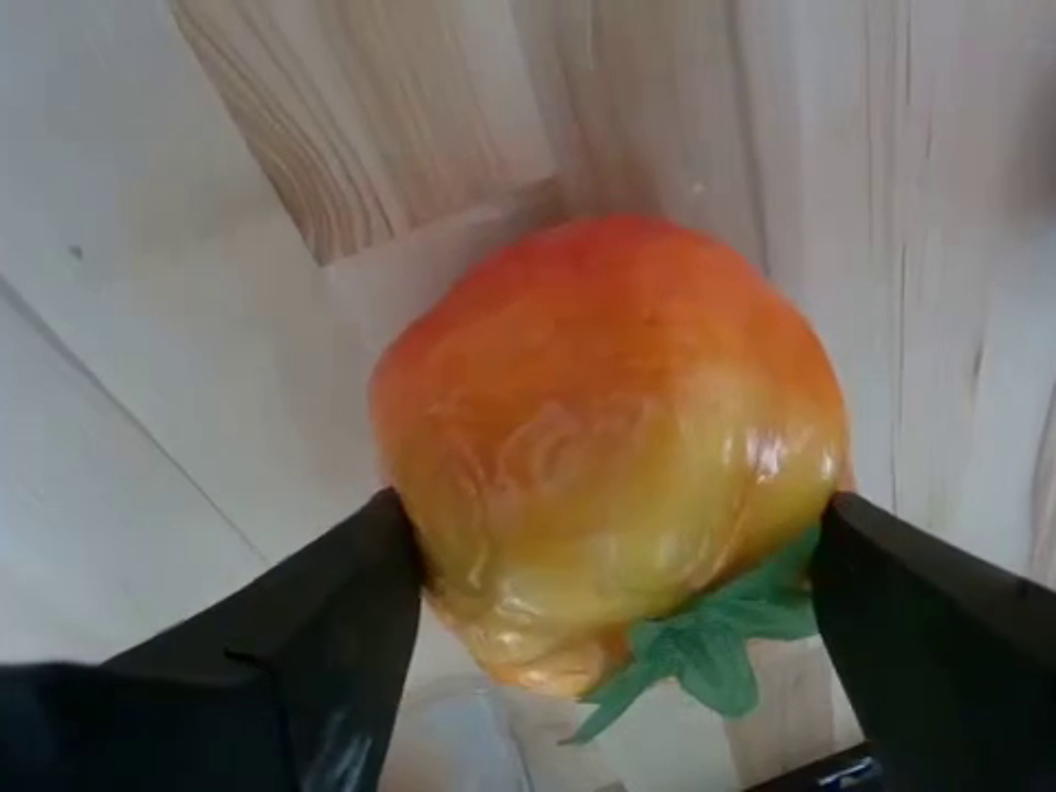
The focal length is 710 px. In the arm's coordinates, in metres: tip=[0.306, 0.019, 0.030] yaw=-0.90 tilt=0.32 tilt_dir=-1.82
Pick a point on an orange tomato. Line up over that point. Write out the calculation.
Orange tomato: at (601, 449)
Where the gripper would land: (612, 523)
Offset right in the picture ≈ -0.006 m
Offset up in the picture ≈ 0.024 m
Picture right, in the arm's axes = (cos(yaw), sin(yaw)) = (cos(-0.90), sin(-0.90)) = (0.622, -0.783)
Picture up, in the arm's axes = (-sin(yaw), cos(yaw)) = (0.783, 0.622)
Move = offset right × picture right + offset up × picture up = -0.006 × (0.622, -0.783) + 0.024 × (0.783, 0.622) = (0.015, 0.020) m
Goal = tip + move = (0.306, 0.019) + (0.015, 0.020) = (0.321, 0.039) m
Length of the move = √(0.015² + 0.020²) = 0.025 m
Lined up already (within 0.02 m)? 0.025 ≥ 0.02, so no
